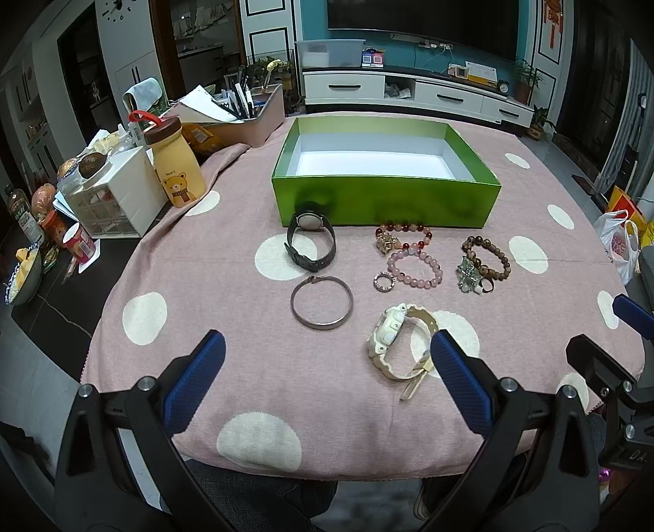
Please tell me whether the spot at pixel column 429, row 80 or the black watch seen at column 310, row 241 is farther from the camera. the spot at pixel column 429, row 80
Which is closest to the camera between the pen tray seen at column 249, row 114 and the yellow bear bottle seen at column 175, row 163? the yellow bear bottle
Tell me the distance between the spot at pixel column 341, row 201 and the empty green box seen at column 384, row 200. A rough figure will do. roughly 5 cm
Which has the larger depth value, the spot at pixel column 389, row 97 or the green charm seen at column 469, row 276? the spot at pixel column 389, row 97
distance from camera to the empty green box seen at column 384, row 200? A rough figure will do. roughly 27 cm
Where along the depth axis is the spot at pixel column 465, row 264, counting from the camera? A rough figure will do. roughly 25 cm
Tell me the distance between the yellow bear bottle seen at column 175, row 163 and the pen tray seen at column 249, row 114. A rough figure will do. roughly 22 cm
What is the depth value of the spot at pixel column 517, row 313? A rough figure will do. roughly 22 cm
